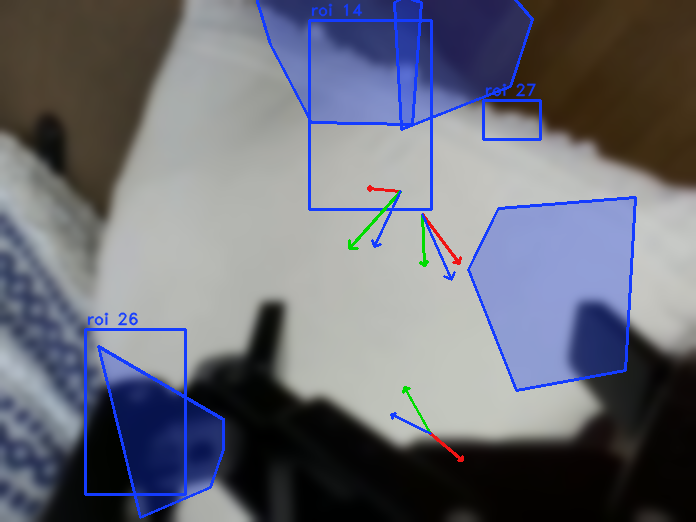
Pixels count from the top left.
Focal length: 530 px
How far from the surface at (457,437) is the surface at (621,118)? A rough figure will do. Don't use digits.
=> Six hundred forty-two millimetres.
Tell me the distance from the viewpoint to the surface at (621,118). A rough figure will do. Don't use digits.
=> Seven hundred seventy-seven millimetres.
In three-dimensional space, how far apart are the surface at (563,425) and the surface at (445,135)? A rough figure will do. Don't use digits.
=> One hundred eighty-seven millimetres.
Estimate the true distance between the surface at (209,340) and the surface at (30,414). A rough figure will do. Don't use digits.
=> Four hundred six millimetres.
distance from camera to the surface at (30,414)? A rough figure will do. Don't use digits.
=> Six hundred twenty-seven millimetres.
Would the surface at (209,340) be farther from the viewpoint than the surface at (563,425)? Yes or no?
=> Yes.
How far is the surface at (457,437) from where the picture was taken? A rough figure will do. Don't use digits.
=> Three hundred fourteen millimetres.
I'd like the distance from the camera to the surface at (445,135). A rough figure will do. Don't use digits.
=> Three hundred twenty-seven millimetres.
